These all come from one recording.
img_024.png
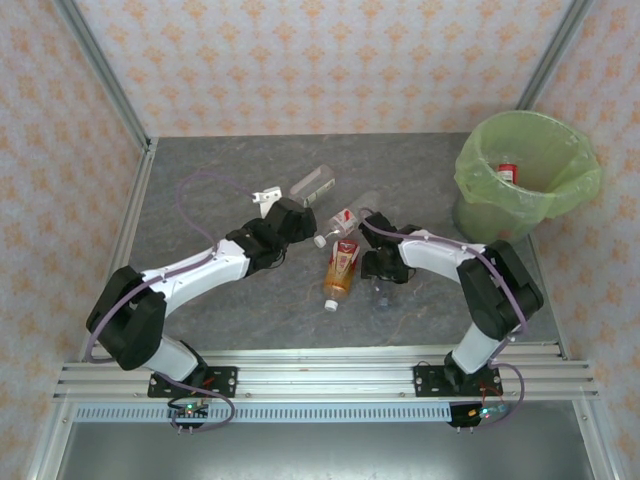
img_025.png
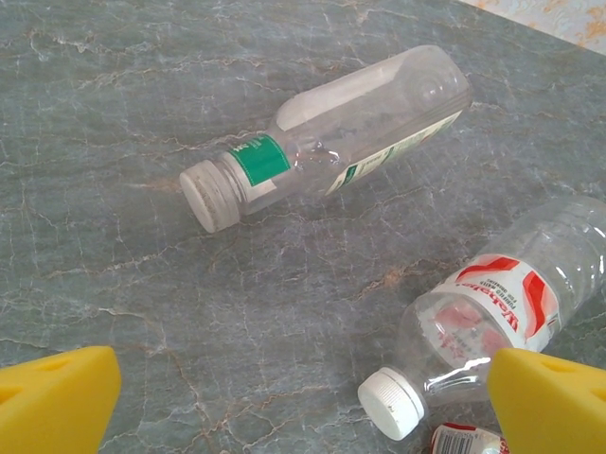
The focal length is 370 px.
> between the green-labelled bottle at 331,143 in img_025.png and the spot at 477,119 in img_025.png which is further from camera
spot at 477,119 in img_025.png
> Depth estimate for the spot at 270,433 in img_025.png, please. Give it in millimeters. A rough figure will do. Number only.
205
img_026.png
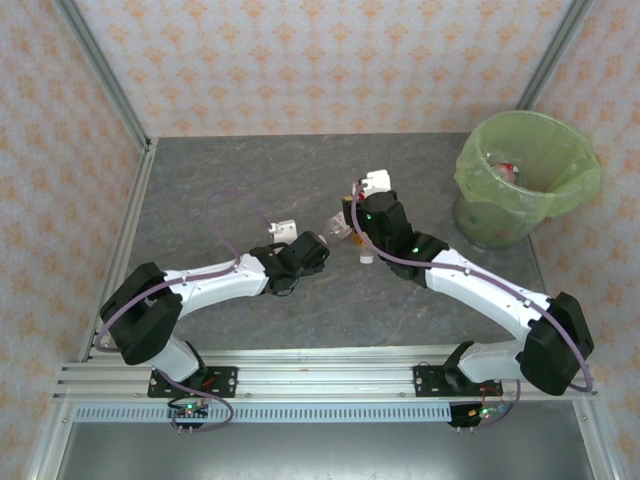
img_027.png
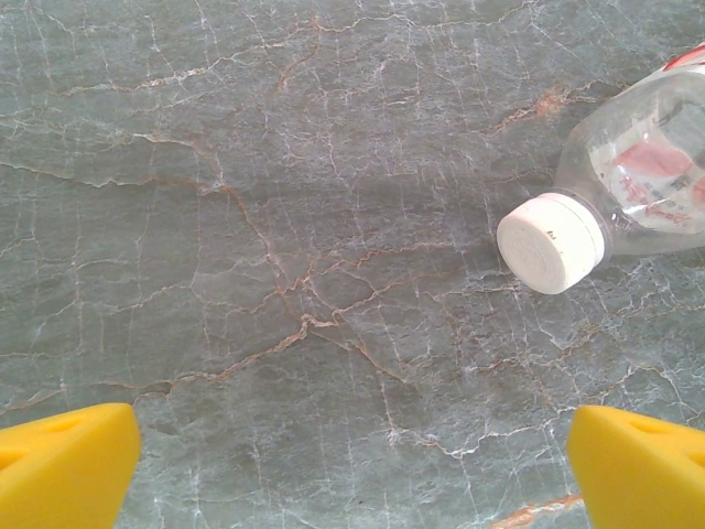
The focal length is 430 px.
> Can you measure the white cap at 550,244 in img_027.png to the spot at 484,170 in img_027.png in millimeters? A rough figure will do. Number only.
66
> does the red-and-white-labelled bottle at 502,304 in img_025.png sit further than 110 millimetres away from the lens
Yes
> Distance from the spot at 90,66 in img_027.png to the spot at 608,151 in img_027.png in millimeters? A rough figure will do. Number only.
207
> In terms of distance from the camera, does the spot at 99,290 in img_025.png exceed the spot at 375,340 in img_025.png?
No
